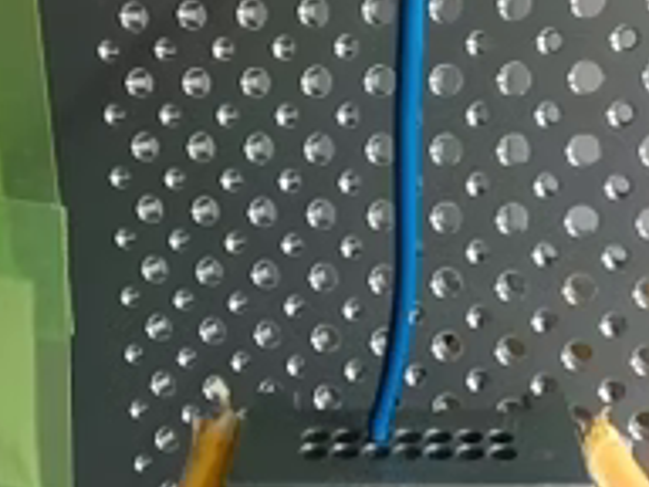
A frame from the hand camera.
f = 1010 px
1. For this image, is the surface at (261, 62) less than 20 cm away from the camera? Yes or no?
no
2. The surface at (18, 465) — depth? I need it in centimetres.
37.7 cm
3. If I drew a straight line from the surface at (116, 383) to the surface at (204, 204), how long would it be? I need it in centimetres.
7.3 cm
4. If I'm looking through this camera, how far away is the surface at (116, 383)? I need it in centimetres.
35.5 cm
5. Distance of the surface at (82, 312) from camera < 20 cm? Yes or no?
no
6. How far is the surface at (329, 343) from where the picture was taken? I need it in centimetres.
32.4 cm
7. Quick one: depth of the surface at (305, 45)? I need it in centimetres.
30.9 cm
